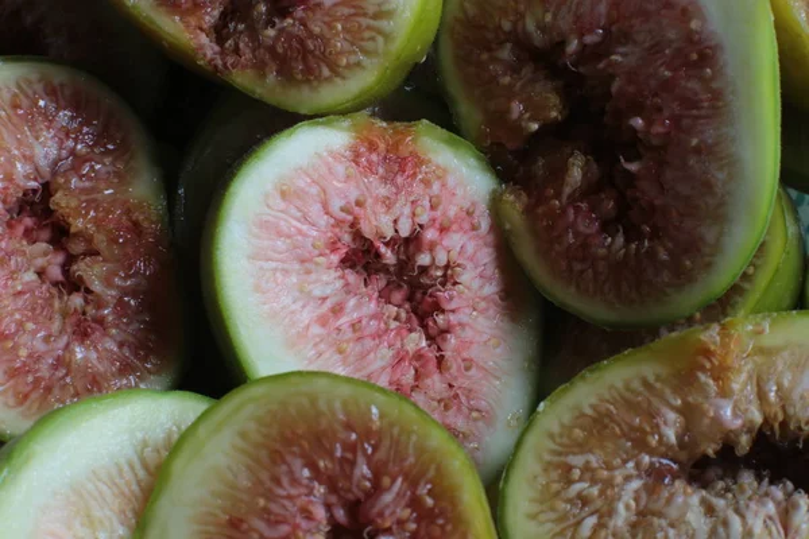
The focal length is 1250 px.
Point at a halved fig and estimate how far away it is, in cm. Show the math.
Location: (379, 272)
Edges: (239, 167), (535, 394)
Span in the image = sqrt((535 - 239)^2 + (394 - 167)^2) = 373 px
True span ≈ 4.3 cm
Depth = focal length * true span / span in the image = 1250 * 4.3 / 373 = 14.4 cm
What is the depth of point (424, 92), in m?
0.158
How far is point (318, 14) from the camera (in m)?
0.140
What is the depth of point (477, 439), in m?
0.145
